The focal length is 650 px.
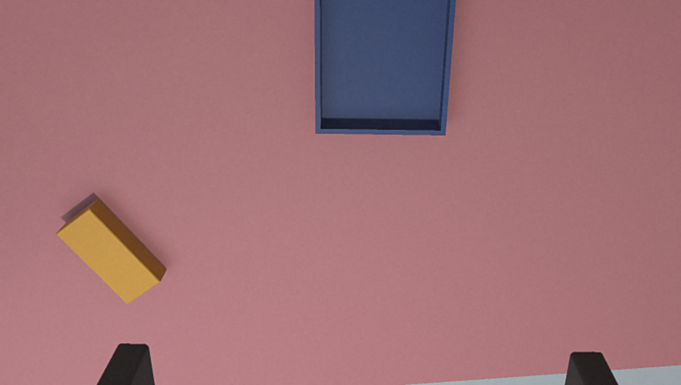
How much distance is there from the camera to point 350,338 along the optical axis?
0.475 meters

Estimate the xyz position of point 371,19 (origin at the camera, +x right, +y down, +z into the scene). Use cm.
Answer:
(1.8, -10.2, 38.0)

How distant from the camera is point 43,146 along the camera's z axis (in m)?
0.419

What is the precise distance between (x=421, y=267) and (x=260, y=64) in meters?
0.176

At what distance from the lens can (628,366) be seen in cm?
48.0

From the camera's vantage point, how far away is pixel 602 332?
0.468 m

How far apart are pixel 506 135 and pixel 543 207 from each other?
0.058 metres

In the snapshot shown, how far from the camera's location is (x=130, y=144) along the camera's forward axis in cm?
41.7

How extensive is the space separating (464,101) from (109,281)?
26.4 cm

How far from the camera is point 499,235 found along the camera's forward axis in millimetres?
439

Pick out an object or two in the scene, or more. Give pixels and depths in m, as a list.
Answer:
- tray (382, 66): 0.391 m
- block (112, 251): 0.429 m

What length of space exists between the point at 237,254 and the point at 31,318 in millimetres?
163

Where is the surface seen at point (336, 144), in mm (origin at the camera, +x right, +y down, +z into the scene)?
(-2, -31, 415)

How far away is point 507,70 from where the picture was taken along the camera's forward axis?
394 millimetres

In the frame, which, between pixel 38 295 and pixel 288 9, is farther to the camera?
pixel 38 295

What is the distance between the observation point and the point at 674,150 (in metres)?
0.412

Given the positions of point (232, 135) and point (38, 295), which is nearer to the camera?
point (232, 135)

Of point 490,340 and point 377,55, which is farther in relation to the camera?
point 490,340
